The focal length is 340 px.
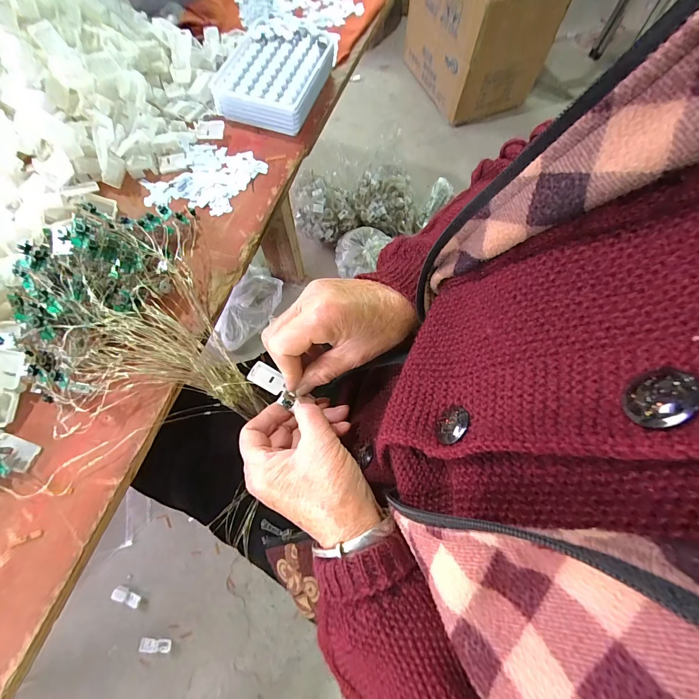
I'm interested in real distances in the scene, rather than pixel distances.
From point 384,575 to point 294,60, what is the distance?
0.48 m

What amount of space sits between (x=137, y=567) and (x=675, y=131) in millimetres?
934

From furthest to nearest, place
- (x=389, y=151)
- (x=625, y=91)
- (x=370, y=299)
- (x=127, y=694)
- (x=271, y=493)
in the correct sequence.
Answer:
(x=389, y=151), (x=127, y=694), (x=370, y=299), (x=271, y=493), (x=625, y=91)

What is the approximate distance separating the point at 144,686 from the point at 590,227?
3.082 ft

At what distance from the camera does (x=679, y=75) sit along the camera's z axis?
110 mm

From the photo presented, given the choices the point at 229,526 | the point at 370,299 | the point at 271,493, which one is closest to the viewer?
the point at 271,493

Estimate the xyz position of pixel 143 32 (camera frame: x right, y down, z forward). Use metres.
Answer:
(-0.228, -0.352, 0.379)

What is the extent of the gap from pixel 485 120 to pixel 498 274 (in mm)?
1276

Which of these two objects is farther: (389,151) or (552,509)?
(389,151)

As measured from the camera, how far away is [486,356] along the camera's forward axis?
17.5 cm

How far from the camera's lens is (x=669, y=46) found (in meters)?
0.11

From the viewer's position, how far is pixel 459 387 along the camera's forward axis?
0.613ft

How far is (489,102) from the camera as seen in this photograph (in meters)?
1.12

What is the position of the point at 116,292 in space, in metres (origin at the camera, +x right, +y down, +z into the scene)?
(-0.170, -0.042, 0.249)

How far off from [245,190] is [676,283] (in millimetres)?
341

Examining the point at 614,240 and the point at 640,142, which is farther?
the point at 614,240

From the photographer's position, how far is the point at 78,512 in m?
0.23

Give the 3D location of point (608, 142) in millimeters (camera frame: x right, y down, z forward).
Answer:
(97, -77, 128)

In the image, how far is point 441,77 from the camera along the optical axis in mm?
1094

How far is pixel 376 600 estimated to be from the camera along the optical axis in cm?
18.4

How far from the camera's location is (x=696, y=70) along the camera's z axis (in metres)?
0.11

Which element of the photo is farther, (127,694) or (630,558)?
(127,694)

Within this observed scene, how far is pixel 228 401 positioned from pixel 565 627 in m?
0.26
